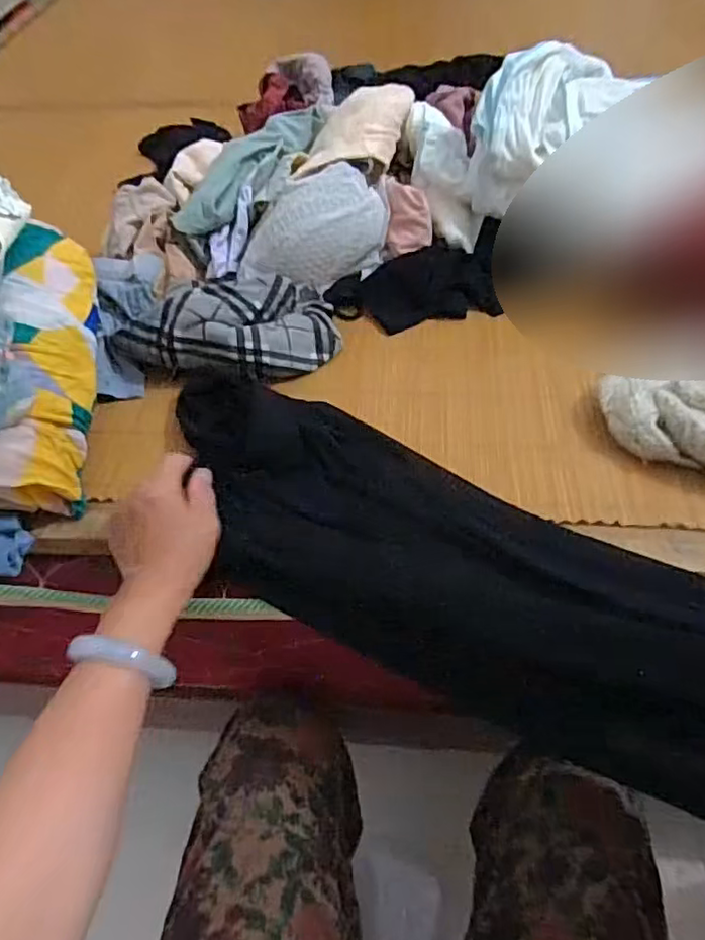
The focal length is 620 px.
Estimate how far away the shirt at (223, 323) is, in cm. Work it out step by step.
Edges: (109, 336), (340, 336)
Real size ≈ 23.8 cm
Size in the image = 340 - 109 = 231 px
Depth = focal length · real size / size in the image = 620 · 23.8 / 231 = 63.9 cm
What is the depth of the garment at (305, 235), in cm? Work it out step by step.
Edges: (251, 232), (386, 231)
Real size ≈ 14.6 cm
Size in the image = √((386 - 251)² + (232 - 231)²) = 135 px
Depth = focal length · real size / size in the image = 620 · 14.6 / 135 = 67.1 cm
